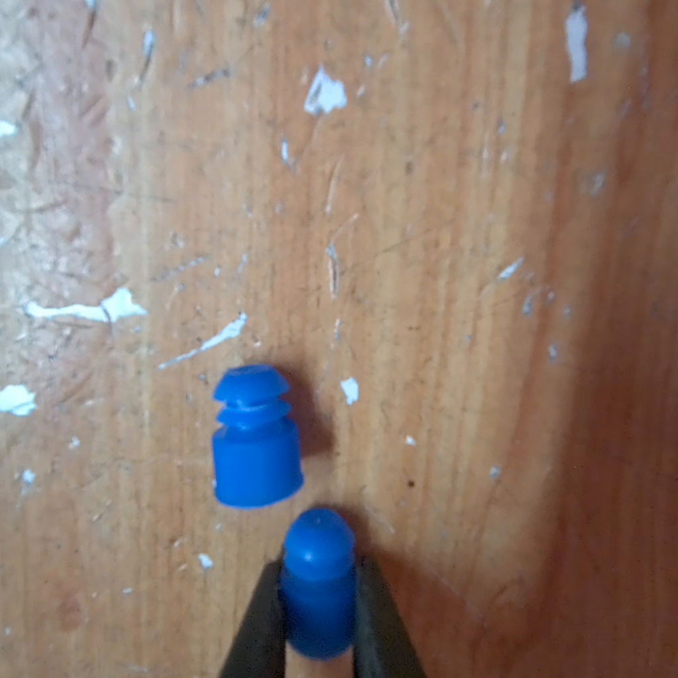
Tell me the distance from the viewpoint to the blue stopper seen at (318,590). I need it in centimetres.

8.4 centimetres

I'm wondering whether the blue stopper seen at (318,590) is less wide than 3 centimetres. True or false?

true

